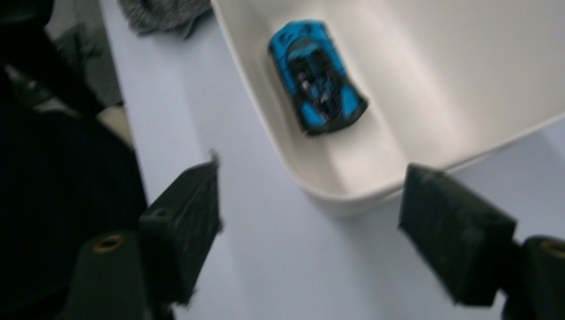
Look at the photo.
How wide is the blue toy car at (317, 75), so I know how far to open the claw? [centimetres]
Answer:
6.5
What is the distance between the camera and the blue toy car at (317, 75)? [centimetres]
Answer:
29.0
